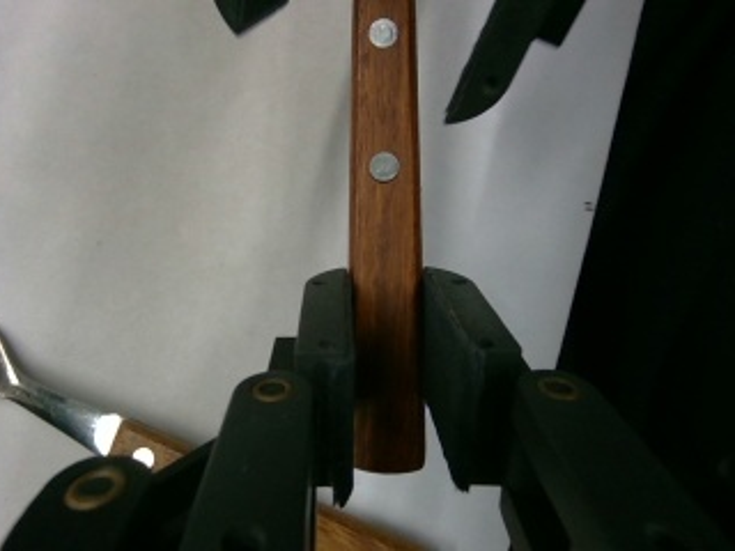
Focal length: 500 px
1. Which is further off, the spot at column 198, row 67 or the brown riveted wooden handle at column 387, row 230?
The spot at column 198, row 67
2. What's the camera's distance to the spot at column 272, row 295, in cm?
14.9 cm
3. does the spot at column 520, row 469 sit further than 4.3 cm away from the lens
Yes
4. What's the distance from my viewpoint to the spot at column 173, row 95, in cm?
15.7 cm
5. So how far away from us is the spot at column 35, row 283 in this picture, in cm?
15.1 cm
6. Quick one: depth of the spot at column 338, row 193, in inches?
6.0 in
